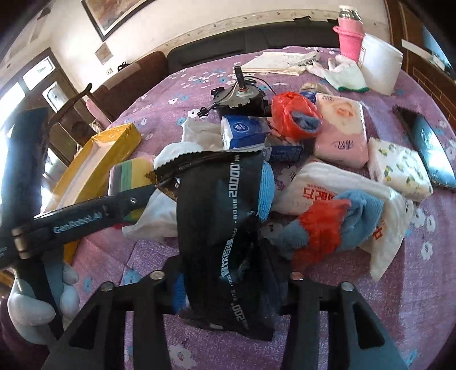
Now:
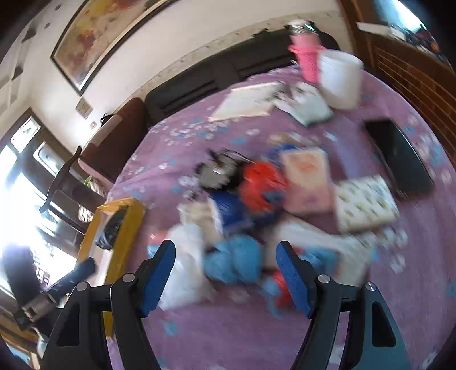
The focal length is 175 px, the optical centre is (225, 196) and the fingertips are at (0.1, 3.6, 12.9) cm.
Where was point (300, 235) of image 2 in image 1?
[335, 174]
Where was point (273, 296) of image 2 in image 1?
[294, 248]
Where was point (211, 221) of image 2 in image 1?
[219, 146]
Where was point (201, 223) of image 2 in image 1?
[206, 146]
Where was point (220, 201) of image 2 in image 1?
[237, 122]
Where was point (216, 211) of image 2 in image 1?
[229, 129]
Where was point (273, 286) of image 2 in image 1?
[297, 232]
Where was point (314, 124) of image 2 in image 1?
[348, 91]
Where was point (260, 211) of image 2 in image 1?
[284, 141]
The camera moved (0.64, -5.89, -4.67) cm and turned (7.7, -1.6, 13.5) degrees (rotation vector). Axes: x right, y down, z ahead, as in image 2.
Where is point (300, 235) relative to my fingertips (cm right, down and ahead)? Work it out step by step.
In image 1: (335, 174)
Lens distortion: too large to triangulate
Depth by eye ~ 15.7 cm
Right of the camera ~ 7.3 cm
Down from the camera ~ 3.8 cm
Offset = (right, down, depth) - fingertips = (7.3, 3.8, 15.7) - (0.1, 3.6, 12.9) = (7.2, 0.2, 2.8) cm
Between the fingers? no
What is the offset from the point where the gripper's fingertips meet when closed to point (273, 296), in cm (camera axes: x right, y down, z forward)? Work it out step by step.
In image 1: (294, 248)
Lens distortion: too large to triangulate
Depth by eye ~ 13.8 cm
Right of the camera ~ 4.4 cm
Down from the camera ~ 9.2 cm
Offset = (right, down, depth) - fingertips = (4.4, 9.2, 13.8) - (0.1, 3.6, 12.9) = (4.3, 5.6, 0.9) cm
Between the fingers? no
